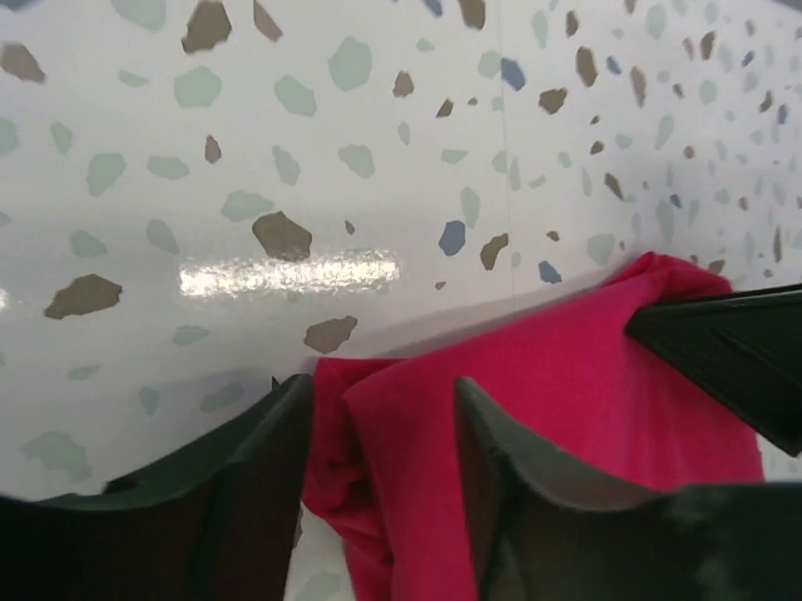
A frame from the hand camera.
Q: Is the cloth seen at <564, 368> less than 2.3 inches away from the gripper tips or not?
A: No
